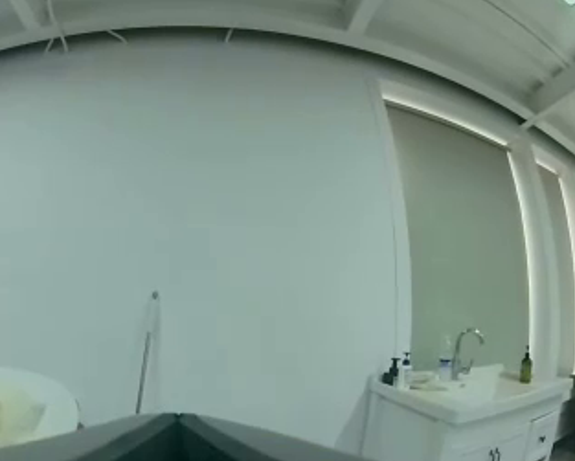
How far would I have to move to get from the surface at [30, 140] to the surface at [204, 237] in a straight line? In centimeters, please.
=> 107.1 cm
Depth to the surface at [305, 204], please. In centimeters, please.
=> 132.9 cm
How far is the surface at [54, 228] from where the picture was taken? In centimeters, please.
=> 93.7 cm
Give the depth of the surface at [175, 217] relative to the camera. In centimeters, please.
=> 112.4 cm
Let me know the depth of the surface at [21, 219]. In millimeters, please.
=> 893 mm
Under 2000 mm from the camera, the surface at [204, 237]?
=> Yes
